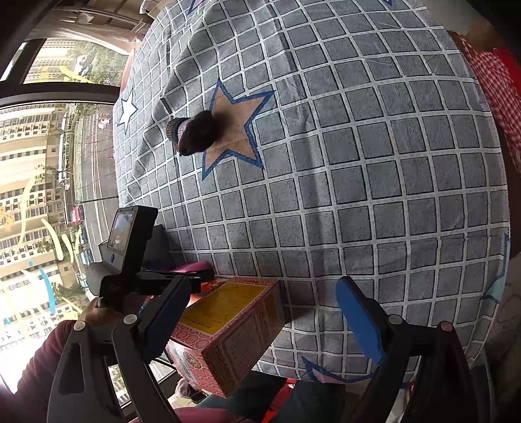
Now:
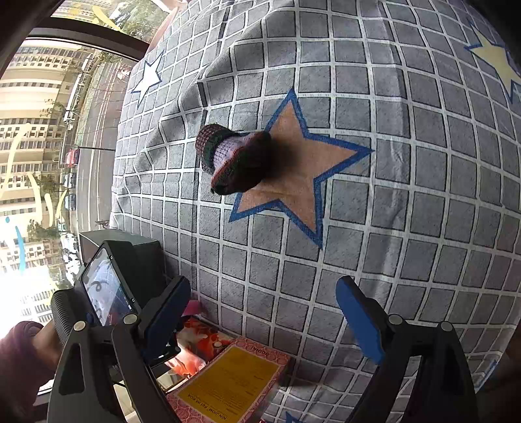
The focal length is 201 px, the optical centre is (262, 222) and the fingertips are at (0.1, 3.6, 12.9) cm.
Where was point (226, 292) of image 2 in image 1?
[213, 238]
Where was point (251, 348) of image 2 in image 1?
[242, 281]
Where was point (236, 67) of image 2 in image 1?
[182, 80]
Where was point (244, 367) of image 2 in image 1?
[235, 293]
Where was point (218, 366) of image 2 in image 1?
[214, 296]
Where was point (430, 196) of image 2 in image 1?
[327, 97]
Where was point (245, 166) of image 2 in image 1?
[198, 133]
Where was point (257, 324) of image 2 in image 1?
[242, 256]
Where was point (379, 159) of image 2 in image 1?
[280, 93]
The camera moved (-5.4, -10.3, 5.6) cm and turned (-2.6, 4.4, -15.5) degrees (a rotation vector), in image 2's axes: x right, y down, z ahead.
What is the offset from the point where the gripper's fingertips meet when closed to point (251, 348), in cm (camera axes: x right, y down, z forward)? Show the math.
Match in image 1: (242, 281)
Lens distortion: too large to triangulate
Depth by eye ≈ 22.0 cm
Right of the camera ≈ -1.5 cm
Down from the camera ≈ 16.1 cm
Offset = (right, down, depth) − fingertips = (-1.5, 16.1, 22.0) − (0.1, 3.6, 12.9) = (-1.6, 12.5, 9.1) cm
If I closed now, would that point be between the fingertips? no
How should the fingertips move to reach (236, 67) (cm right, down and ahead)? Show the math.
Match in image 1: (182, 80)
Lens distortion: too large to triangulate
Depth by eye ≈ 18.8 cm
Right of the camera ≈ -3.1 cm
Down from the camera ≈ -18.7 cm
Offset = (right, down, depth) − fingertips = (-3.1, -18.7, 18.8) − (0.1, 3.6, 12.9) = (-3.2, -22.3, 5.9) cm
If I closed now, would that point be between the fingertips? no
